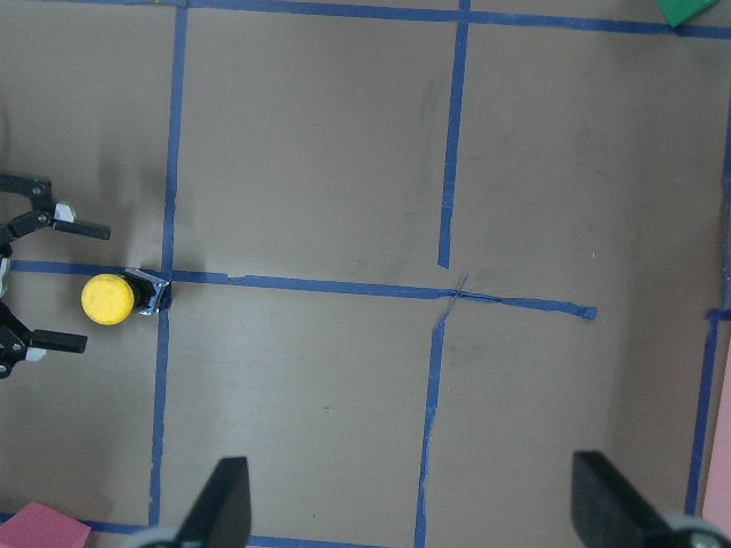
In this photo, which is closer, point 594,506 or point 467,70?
point 594,506

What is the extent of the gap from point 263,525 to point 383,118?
0.380 m

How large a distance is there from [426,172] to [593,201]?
145 millimetres

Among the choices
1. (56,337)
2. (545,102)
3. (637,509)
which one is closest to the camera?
(637,509)

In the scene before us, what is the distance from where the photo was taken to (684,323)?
46.1cm

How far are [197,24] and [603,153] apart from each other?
36.6 cm

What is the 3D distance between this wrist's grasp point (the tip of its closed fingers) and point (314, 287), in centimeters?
31.6

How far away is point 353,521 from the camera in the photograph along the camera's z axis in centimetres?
47.9

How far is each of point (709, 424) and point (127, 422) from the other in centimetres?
52.0

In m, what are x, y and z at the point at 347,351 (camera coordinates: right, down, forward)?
(-0.017, 0.067, 0.470)

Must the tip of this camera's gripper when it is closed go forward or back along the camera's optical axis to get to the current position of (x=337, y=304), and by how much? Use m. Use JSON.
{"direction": "forward", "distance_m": 0.307}

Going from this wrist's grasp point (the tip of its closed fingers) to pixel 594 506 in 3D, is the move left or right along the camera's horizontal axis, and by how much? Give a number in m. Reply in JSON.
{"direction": "right", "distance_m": 0.044}

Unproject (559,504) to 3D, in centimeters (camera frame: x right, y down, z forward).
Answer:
(17.2, 20.4, 47.4)

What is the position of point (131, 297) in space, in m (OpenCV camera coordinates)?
(-0.181, 0.017, 0.409)

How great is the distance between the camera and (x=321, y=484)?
18.83 inches

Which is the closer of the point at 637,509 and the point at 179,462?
the point at 637,509

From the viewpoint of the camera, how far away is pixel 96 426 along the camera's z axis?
48.1cm

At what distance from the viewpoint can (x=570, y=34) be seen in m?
0.448

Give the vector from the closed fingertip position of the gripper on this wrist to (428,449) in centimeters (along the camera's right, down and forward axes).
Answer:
(4.3, 9.7, 31.3)

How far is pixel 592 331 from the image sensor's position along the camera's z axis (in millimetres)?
463

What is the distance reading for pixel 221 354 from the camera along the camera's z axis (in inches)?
18.64

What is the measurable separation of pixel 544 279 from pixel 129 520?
434 millimetres

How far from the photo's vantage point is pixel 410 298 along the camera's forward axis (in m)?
0.466

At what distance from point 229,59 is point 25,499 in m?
0.441

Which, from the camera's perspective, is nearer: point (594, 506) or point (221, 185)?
point (594, 506)

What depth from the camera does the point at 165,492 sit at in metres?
0.483

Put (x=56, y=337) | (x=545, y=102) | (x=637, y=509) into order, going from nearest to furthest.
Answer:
(x=637, y=509) < (x=56, y=337) < (x=545, y=102)
